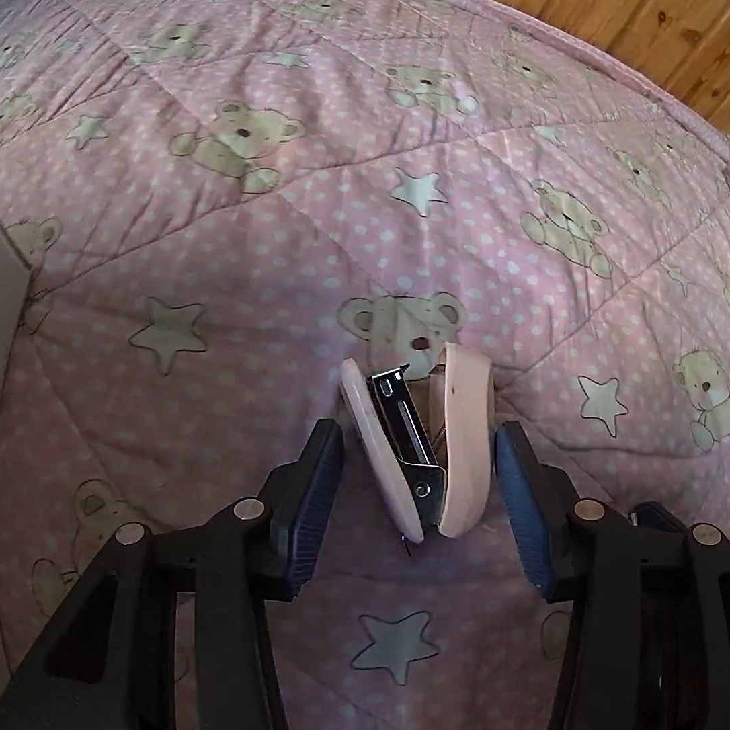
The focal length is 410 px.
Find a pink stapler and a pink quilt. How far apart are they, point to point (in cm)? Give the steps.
Pink stapler: pixel (429, 454), depth ≈ 12.2 cm
Pink quilt: pixel (249, 172), depth ≈ 16.1 cm
Gap across the image ≈ 13.0 cm
Depth gap = 16.1 - 12.2 = 3.9 cm
Total distance = sqrt(gap across the image^2 + depth gap^2) = sqrt(13.0^2 + 3.9^2) = 13.6 cm
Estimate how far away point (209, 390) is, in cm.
11.9
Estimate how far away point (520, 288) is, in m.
0.178
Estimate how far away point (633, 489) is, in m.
0.151
